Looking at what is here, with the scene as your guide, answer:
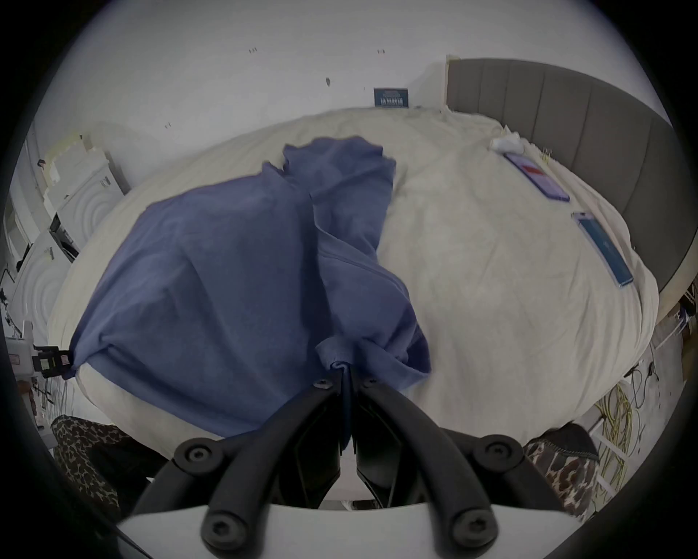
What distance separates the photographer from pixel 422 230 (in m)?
0.193

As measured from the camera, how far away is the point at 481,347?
0.405 ft

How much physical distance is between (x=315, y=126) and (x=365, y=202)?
52.3 centimetres

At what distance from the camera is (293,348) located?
0.134m

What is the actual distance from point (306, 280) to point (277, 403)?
0.095 meters

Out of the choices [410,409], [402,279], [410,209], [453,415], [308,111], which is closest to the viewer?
[410,409]

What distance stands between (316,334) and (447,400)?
100 mm

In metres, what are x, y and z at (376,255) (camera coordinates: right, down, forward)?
(0.024, -0.021, 0.178)

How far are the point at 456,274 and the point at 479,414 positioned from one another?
111 millimetres

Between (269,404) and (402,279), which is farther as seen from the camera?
(402,279)

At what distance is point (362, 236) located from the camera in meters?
0.186

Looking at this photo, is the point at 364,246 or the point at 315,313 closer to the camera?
the point at 315,313

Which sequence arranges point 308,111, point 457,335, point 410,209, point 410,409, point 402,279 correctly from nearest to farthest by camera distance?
1. point 410,409
2. point 457,335
3. point 402,279
4. point 410,209
5. point 308,111

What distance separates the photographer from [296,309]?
151 mm

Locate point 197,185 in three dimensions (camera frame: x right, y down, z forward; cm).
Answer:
(-34.6, -21.4, 35.4)

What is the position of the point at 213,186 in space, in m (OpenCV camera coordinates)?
(-0.243, -0.168, 0.294)

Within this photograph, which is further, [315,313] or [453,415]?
[315,313]

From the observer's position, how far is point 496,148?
1.016 ft

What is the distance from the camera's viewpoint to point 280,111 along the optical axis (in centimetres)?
79.5

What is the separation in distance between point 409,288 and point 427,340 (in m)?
0.043

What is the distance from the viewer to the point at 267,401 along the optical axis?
0.116 m

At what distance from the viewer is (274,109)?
777mm

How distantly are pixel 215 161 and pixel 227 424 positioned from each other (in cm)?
66.4
